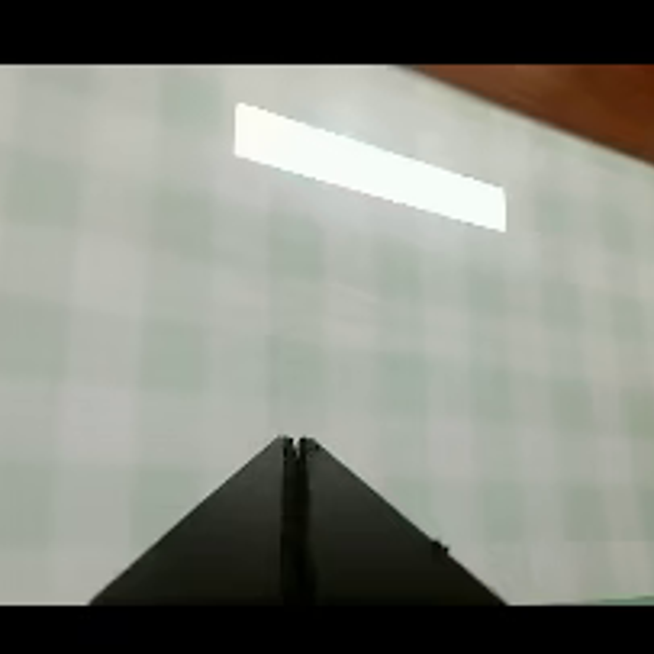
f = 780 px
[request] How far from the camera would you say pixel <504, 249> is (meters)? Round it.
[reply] Pixel <504, 249> sits about 0.55 meters away.
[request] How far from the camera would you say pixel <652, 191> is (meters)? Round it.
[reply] I'd estimate 0.65 meters.
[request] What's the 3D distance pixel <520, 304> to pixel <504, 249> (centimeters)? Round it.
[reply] The distance is about 4 centimeters.
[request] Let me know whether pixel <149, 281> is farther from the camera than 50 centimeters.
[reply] No
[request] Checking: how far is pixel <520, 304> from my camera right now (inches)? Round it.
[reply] 22 inches.
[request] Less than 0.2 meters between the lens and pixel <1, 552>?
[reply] No
